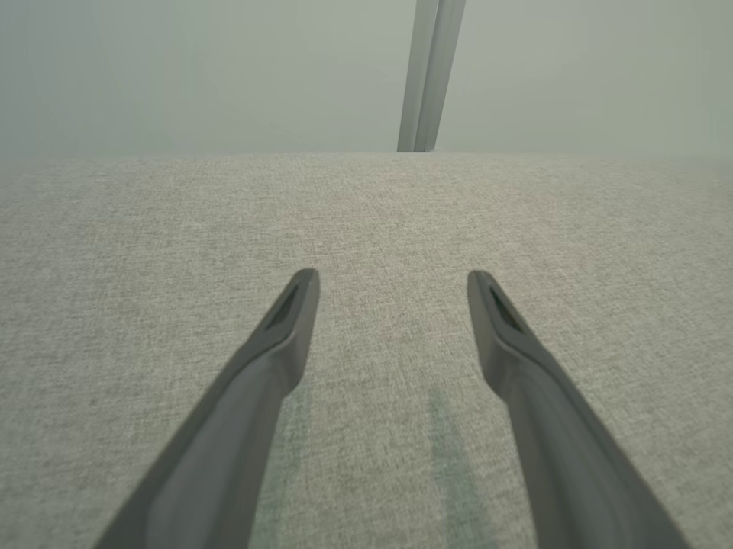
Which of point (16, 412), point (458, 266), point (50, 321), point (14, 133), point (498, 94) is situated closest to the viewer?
point (16, 412)

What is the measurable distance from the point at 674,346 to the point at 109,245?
10.30 inches

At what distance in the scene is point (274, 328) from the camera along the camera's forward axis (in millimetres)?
84

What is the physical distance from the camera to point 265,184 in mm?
240

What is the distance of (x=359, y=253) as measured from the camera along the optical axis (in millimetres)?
186

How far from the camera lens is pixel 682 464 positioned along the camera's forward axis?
0.388 feet

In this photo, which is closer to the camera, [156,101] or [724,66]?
[156,101]

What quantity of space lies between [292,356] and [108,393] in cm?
8.1

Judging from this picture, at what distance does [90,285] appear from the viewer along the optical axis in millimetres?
155

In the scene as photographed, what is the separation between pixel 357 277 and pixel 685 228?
234mm

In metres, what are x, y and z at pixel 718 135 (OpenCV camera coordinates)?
(0.745, -0.295, 0.727)

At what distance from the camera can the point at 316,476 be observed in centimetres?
10.9

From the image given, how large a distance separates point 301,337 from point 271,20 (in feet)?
1.715

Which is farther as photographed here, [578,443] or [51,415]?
[51,415]

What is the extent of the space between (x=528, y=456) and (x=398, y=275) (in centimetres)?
11.3

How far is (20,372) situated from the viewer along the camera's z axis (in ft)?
0.406

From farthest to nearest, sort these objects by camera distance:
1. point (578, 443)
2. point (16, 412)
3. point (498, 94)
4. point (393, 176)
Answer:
point (498, 94), point (393, 176), point (16, 412), point (578, 443)

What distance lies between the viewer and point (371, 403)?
0.126m

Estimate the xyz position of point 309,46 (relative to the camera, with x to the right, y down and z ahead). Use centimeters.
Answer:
(-7.7, -31.1, 49.3)

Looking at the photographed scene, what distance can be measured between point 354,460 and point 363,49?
54.6 centimetres

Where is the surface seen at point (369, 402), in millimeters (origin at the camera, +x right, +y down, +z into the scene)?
(1, 43, 126)

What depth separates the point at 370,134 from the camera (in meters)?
0.593
